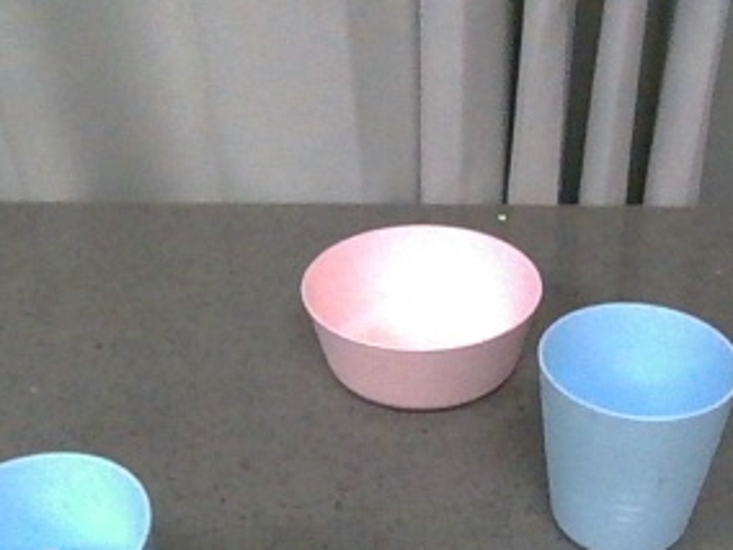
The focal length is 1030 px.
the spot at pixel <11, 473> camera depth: 35.3 cm
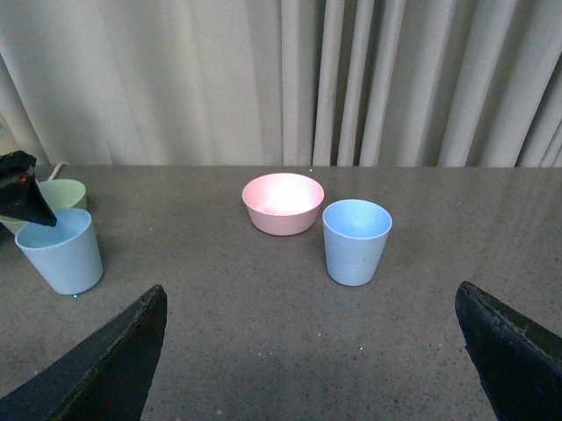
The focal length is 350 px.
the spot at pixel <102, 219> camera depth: 55.5 cm
